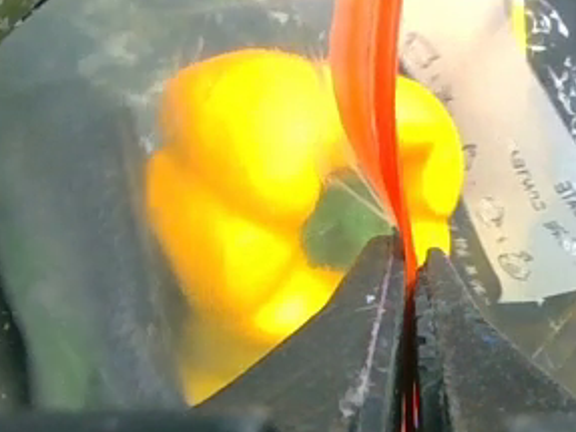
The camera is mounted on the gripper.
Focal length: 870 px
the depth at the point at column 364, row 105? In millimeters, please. About 135 mm.
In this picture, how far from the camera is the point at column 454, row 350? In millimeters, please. 94 mm from the camera.
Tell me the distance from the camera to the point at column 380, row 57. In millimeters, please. 134 mm or so.
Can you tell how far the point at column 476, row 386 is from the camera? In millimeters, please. It's roughly 84 mm from the lens.
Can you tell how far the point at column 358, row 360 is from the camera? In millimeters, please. It's 93 mm away.
